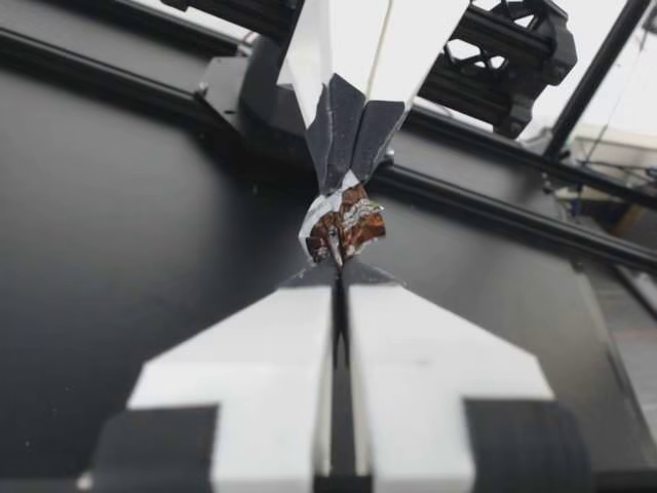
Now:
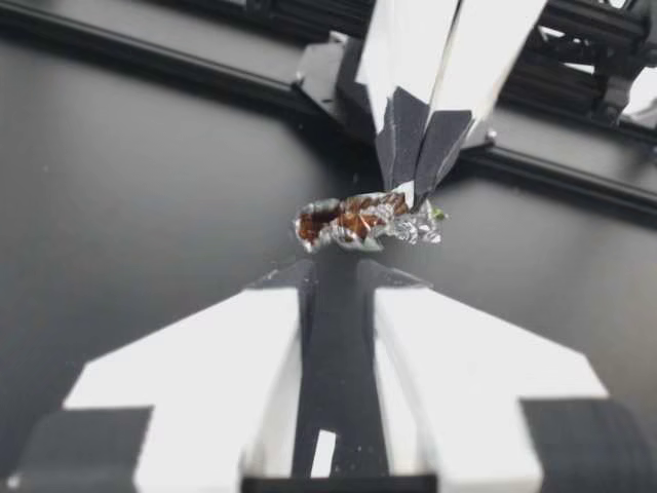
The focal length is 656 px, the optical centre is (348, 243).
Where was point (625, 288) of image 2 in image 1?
[513, 303]
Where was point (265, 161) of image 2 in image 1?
[163, 169]
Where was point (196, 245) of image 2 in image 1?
[86, 252]
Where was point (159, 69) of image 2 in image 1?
[54, 70]
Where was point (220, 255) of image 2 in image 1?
[111, 262]
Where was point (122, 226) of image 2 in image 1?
[5, 229]
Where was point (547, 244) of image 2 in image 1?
[442, 261]
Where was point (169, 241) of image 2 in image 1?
[57, 247]
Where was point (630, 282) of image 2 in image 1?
[518, 298]
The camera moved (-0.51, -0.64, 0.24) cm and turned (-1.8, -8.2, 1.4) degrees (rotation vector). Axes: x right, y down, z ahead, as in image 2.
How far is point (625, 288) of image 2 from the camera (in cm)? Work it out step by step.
Match in image 1: (513, 303)
Lens distortion: small
Corrected for the turn = (513, 303) rotated by (1.8, 8.2, -1.4) degrees = (618, 279)
Shift in y = 279 − 288 = -9 px, too small to triangulate
Estimated depth ≈ 51.9 cm
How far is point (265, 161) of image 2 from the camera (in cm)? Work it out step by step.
Match in image 1: (163, 169)
Lens distortion: small
Corrected for the turn = (163, 169) rotated by (1.8, 8.2, -1.4) degrees = (259, 154)
Shift in y = 154 − 161 = -7 px, too small to triangulate
Estimated depth ≈ 53.4 cm
